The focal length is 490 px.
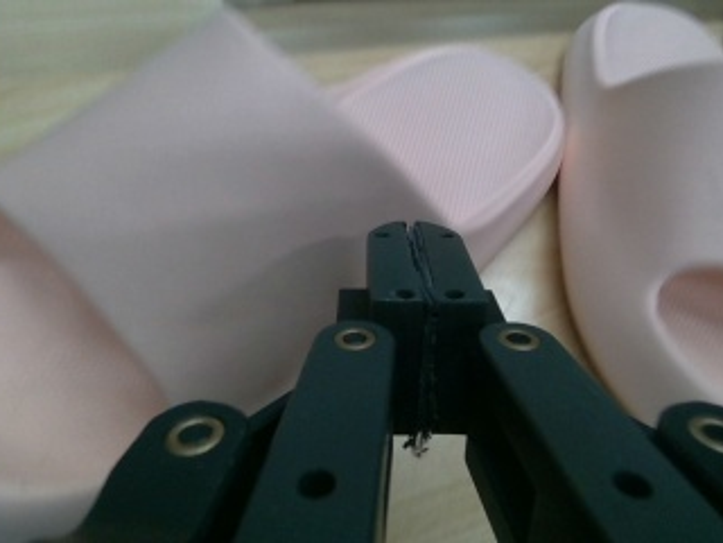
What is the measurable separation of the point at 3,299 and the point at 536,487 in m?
0.167

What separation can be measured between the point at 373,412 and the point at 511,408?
0.062 ft

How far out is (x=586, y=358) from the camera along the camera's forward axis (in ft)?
0.594

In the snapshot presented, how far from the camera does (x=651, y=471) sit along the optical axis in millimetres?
51

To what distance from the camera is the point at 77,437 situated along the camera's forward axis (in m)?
0.132

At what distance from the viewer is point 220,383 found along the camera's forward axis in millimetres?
149

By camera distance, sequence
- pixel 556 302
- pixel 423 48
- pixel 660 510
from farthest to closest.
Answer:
1. pixel 423 48
2. pixel 556 302
3. pixel 660 510

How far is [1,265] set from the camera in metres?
0.165

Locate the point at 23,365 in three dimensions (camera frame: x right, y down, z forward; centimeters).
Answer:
(-9.7, 2.7, 14.3)

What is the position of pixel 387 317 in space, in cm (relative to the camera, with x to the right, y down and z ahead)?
(0.5, 0.8, 8.4)

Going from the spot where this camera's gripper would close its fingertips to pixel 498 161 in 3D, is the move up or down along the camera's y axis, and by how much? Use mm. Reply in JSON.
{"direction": "up", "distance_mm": 43}

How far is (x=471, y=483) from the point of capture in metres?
0.153

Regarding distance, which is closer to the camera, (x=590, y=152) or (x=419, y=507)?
(x=419, y=507)

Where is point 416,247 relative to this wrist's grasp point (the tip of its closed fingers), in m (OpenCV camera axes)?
(0.004, -0.001, 0.003)

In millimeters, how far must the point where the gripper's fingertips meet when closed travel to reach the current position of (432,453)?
81

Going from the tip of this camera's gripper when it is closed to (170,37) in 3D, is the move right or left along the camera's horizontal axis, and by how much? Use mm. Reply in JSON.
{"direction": "left", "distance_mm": 100}

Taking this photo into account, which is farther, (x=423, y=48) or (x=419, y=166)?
(x=423, y=48)

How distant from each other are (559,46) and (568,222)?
0.472 feet

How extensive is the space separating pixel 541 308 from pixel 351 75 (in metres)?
0.145

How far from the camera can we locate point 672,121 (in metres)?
0.170

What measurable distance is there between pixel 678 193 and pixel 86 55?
0.250 m

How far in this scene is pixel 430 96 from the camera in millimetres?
230

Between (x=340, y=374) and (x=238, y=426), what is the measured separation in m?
0.015

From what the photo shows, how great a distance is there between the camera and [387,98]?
0.227 meters

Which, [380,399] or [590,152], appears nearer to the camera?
[380,399]

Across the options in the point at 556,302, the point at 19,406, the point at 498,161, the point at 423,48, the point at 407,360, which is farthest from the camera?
the point at 423,48

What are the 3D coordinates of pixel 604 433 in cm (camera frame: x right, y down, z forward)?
(2.9, 1.9, 5.7)
